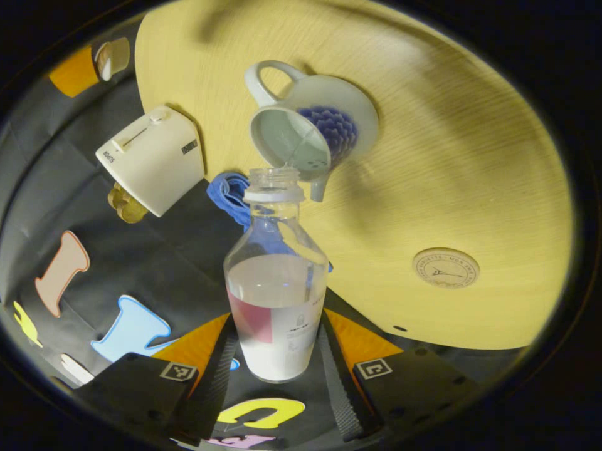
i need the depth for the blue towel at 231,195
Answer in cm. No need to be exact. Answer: Approximately 34 centimetres
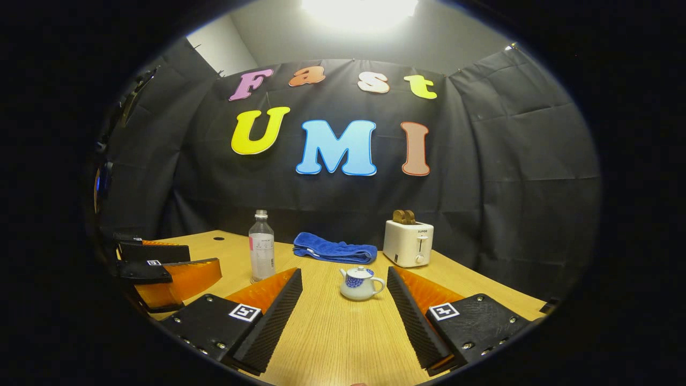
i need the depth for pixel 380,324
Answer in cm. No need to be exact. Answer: Approximately 22 centimetres
